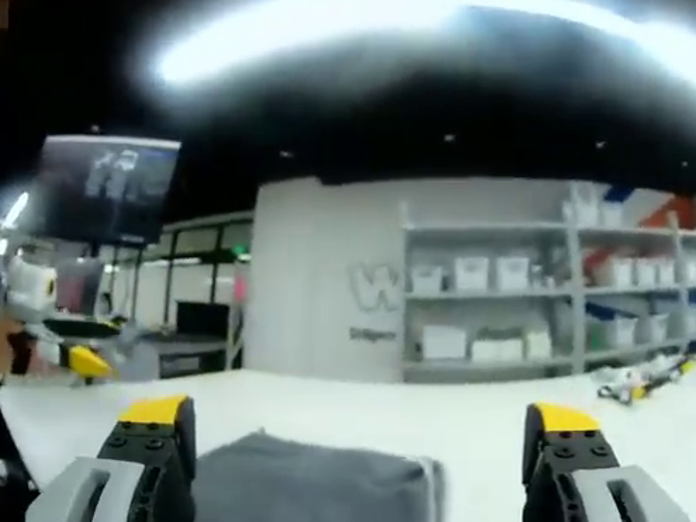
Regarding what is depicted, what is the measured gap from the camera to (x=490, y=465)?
1.217ft

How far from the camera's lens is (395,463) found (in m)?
0.41

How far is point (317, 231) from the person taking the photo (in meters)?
3.26

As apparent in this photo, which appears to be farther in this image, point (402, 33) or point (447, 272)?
point (447, 272)

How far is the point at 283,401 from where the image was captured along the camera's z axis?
0.81 metres

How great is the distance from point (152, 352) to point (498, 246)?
333.1 cm

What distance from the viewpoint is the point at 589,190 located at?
6.847 feet

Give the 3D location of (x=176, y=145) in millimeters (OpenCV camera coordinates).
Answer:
(-556, -378, 801)

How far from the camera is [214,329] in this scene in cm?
354.4

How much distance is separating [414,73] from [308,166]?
63.52 inches

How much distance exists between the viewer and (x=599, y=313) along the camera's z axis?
93.19 inches

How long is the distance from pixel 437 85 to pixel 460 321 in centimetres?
215.2

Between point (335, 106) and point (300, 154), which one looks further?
point (300, 154)

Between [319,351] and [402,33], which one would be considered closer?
[402,33]

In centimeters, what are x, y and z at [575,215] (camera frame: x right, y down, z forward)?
(203.9, -42.1, 208.7)

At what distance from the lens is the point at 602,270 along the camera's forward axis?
2055 mm

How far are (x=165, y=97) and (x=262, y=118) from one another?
969 millimetres

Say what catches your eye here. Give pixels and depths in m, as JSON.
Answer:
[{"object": "towel", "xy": [312, 503], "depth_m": 0.282}]
